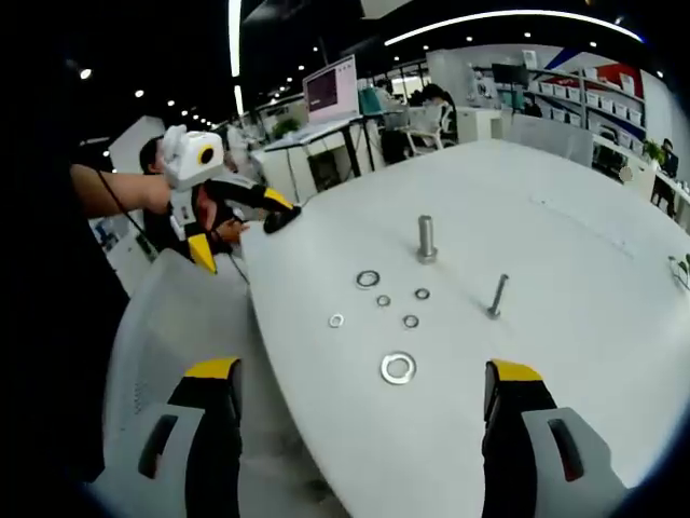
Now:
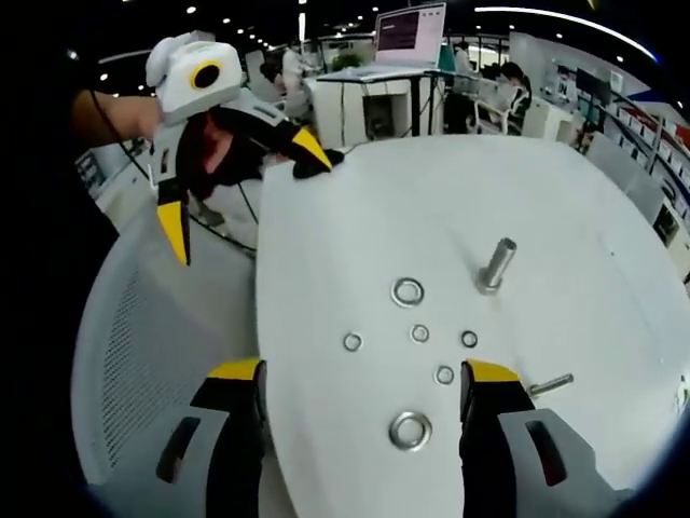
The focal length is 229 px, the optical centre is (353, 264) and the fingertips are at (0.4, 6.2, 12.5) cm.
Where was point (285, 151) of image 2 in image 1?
[261, 205]
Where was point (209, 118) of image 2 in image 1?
[201, 190]
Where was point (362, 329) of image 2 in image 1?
[340, 311]
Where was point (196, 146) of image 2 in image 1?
[197, 209]
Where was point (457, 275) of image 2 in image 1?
[401, 257]
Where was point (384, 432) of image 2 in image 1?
[376, 373]
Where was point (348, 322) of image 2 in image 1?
[329, 310]
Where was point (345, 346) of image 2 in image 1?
[330, 326]
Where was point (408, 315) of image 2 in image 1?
[371, 293]
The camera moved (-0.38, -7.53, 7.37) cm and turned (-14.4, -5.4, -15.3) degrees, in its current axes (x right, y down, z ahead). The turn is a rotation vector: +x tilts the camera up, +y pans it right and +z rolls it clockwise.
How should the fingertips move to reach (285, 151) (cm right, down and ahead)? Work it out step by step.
In image 1: (261, 205)
Lens distortion: too large to triangulate
Estimated depth ≈ 18.9 cm
Right of the camera ≈ -6.4 cm
Down from the camera ≈ -10.5 cm
Offset = (right, down, depth) - fingertips = (-6.4, -10.5, 18.9) - (0.4, 6.2, 12.5) = (-6.8, -16.7, 6.4) cm
Would the fingertips close on that exact spot? no
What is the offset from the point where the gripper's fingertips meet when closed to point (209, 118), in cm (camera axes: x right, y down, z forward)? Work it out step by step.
In image 1: (201, 190)
Lens distortion: too large to triangulate
Estimated depth ≈ 13.9 cm
Right of the camera ≈ -12.4 cm
Down from the camera ≈ -12.7 cm
Offset = (right, down, depth) - fingertips = (-12.4, -12.7, 13.9) - (0.4, 6.2, 12.5) = (-12.8, -18.9, 1.4) cm
Would the fingertips close on that exact spot? no
